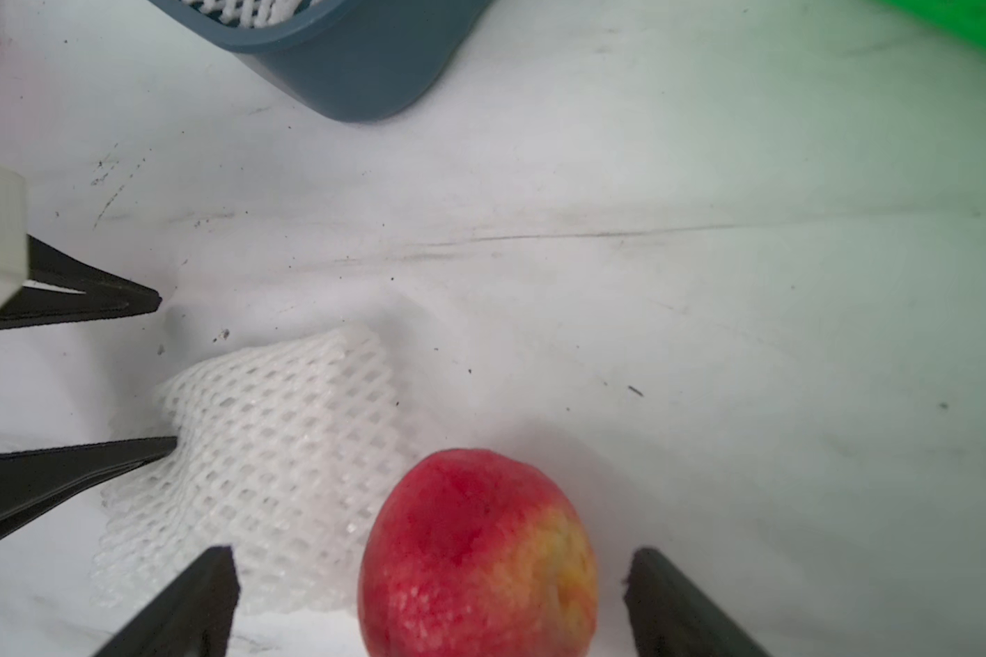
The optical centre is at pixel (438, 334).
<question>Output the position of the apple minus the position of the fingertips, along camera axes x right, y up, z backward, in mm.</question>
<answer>[8, -1, -1]</answer>
